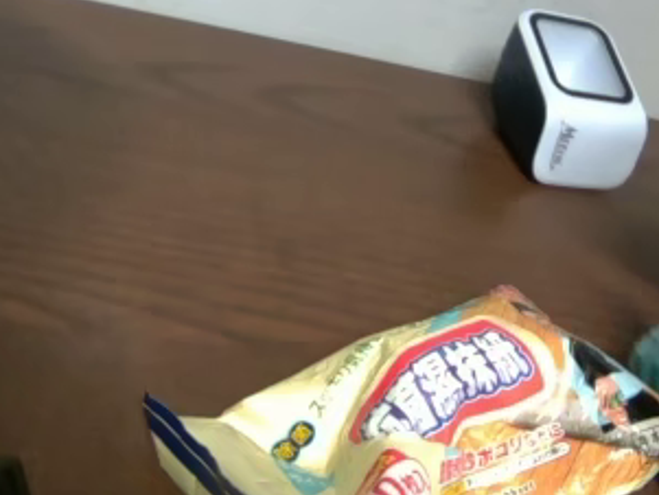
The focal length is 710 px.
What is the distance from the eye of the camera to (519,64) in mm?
517

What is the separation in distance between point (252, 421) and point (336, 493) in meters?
0.043

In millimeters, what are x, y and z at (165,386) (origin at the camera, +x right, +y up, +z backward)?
(-68, -58, -298)

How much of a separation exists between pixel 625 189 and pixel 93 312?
1.326 ft

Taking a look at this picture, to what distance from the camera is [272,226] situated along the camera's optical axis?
398 mm

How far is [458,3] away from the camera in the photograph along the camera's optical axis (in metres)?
0.584

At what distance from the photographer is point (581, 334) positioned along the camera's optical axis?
1.275 feet

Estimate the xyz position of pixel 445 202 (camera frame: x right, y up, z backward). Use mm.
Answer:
(76, 29, -460)

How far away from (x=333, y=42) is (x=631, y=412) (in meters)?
0.425

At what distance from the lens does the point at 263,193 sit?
420 mm

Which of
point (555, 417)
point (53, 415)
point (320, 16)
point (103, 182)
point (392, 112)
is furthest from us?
point (320, 16)

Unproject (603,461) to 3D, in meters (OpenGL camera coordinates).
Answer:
(0.100, -0.078, -0.255)

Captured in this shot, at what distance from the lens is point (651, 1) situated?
592 millimetres

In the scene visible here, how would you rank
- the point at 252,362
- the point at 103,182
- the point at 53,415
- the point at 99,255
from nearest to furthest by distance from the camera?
the point at 53,415 → the point at 252,362 → the point at 99,255 → the point at 103,182

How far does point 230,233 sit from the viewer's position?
38.4 centimetres

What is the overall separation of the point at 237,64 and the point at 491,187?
8.31 inches

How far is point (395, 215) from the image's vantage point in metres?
0.434

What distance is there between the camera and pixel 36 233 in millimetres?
349

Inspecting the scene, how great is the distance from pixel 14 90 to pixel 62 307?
0.617ft

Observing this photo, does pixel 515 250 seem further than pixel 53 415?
Yes

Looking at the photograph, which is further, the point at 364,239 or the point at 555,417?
the point at 364,239

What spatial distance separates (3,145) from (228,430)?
0.761 ft

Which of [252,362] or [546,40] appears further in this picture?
[546,40]
